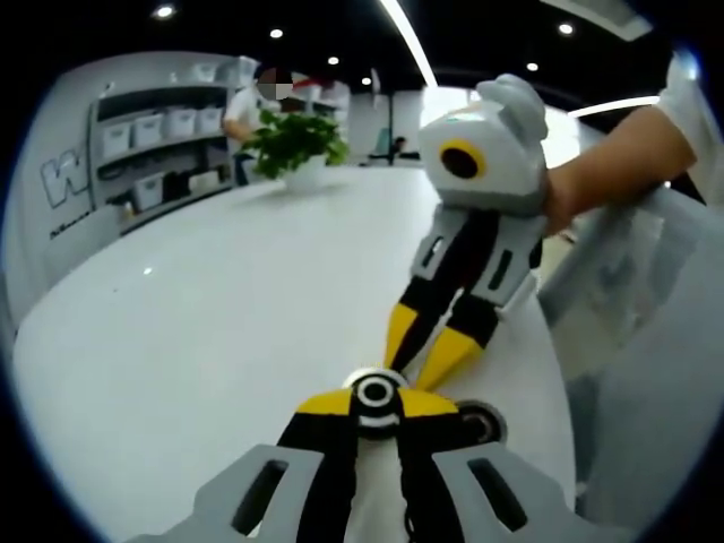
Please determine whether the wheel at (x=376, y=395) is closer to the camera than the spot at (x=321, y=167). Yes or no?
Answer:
yes
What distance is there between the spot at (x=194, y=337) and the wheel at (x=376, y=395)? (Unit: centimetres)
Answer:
They're about 17.7 centimetres apart.
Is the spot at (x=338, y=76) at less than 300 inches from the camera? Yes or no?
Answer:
yes
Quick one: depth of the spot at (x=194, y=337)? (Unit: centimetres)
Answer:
17.7 centimetres, roughly.
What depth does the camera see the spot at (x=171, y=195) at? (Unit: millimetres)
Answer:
About 1485 millimetres from the camera.
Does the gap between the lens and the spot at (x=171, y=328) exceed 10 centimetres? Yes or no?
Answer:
yes
